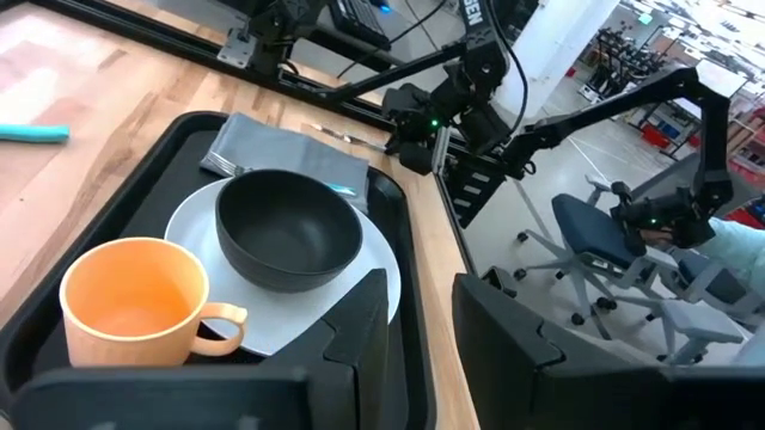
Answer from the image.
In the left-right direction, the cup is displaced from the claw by 22 centimeters to the left.
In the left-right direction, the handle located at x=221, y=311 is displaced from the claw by 14 centimeters to the left.
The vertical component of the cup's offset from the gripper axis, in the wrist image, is 11 centimeters down.
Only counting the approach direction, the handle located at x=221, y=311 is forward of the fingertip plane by 16 centimeters.
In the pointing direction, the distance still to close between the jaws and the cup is 18 centimeters.
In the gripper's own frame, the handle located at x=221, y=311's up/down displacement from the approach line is 11 centimeters down.
